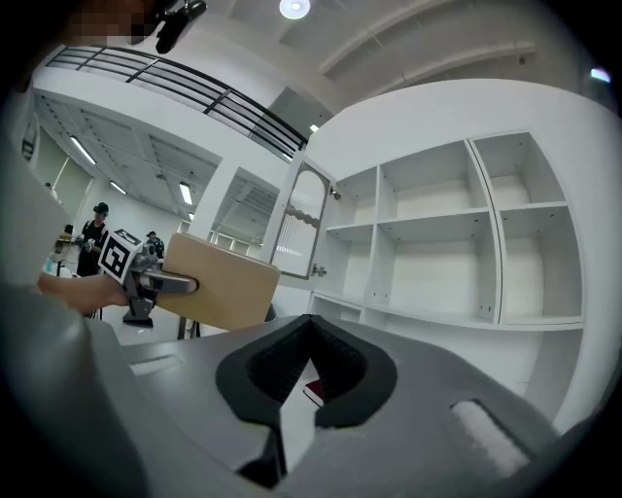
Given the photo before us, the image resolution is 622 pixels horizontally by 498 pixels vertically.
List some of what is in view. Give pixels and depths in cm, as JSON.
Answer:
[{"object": "held book", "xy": [219, 283], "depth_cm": 24.1}]

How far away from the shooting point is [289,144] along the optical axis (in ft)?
6.643

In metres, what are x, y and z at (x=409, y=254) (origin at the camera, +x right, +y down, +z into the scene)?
(0.457, 0.037, 0.614)

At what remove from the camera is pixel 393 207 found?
2.203 feet

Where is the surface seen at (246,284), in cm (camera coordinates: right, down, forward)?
(-12.4, 7.2, 25.9)

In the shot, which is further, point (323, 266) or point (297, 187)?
point (323, 266)

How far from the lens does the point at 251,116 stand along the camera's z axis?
173.6 centimetres

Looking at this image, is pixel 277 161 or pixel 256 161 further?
pixel 277 161

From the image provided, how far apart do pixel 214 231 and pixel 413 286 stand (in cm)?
475.5

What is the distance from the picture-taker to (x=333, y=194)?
0.790 m

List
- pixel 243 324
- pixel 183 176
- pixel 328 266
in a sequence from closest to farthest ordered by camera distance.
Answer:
pixel 243 324, pixel 328 266, pixel 183 176

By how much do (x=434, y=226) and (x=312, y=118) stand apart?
3783 millimetres

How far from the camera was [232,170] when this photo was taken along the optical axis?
141.5 centimetres

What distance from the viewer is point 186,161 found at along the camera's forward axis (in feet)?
5.713

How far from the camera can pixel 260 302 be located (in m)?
0.269

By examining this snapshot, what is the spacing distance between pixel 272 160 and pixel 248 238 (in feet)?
10.174

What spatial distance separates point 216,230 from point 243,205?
6.494ft

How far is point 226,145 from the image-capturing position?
1356 millimetres
